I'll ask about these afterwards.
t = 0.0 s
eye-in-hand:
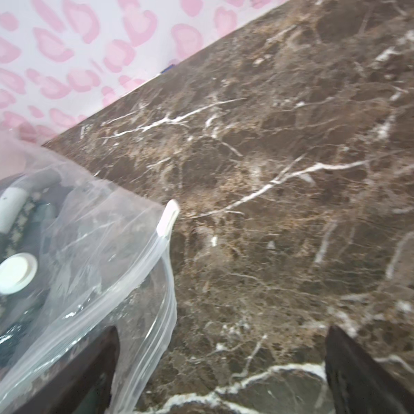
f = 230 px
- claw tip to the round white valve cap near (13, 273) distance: 0.371 m
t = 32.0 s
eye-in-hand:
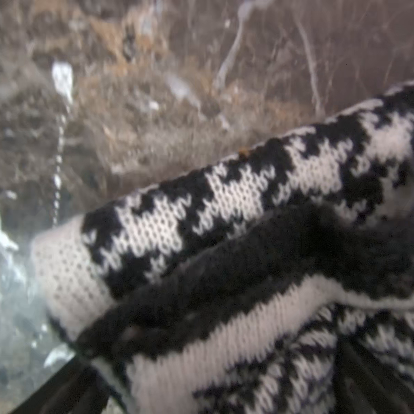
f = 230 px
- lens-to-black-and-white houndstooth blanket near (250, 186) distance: 0.066 m
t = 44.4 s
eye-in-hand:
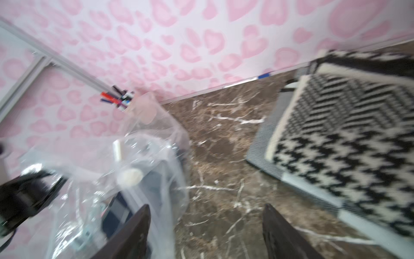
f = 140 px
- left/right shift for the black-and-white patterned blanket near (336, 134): right by 0.173 m
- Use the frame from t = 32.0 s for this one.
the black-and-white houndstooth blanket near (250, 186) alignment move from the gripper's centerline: right by 0.008 m and up by 0.063 m
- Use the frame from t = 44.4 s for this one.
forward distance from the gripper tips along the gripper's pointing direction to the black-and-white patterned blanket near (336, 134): 0.109 m
